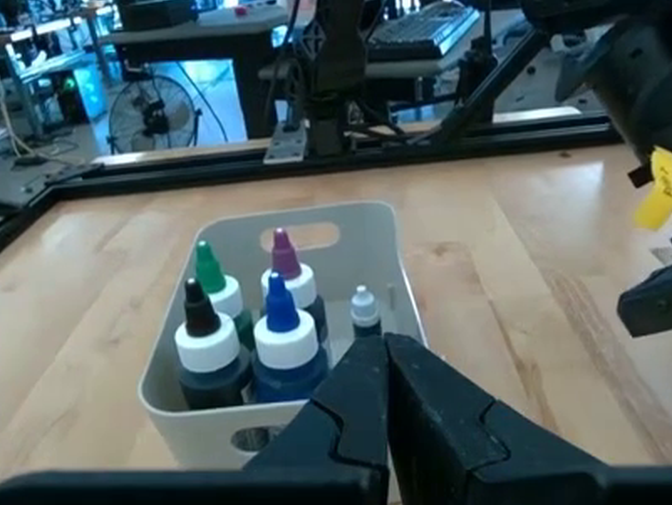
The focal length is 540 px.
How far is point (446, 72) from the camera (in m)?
0.884
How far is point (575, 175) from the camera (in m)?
0.591
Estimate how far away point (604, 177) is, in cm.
58.1
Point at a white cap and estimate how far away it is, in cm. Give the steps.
Position in the image: (206, 351)
Edge pixels: (177, 353), (236, 337)
Apparent size = √((236 - 177)² + (353 - 337)²) = 61 px
True size ≈ 2.7 cm
Depth = focal length × true size / apparent size = 540 × 2.7 / 61 = 23.9 cm
